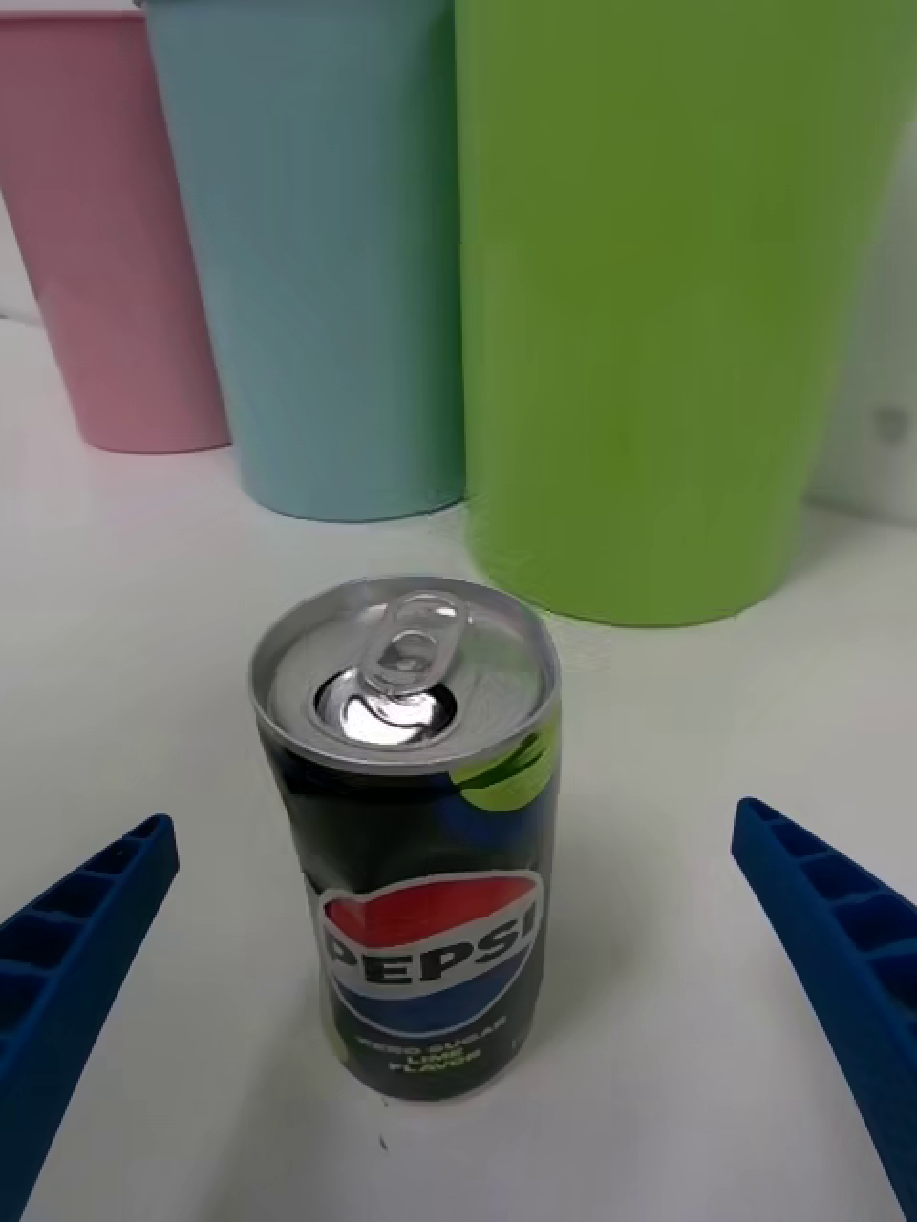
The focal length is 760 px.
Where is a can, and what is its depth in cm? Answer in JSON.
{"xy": [415, 766], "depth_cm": 10.8}
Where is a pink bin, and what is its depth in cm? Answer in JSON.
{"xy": [86, 176], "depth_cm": 38.4}
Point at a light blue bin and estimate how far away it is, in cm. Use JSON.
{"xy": [319, 184], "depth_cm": 30.2}
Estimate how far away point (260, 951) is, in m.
0.19
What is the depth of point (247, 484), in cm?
41.6
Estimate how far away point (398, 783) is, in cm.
10.8
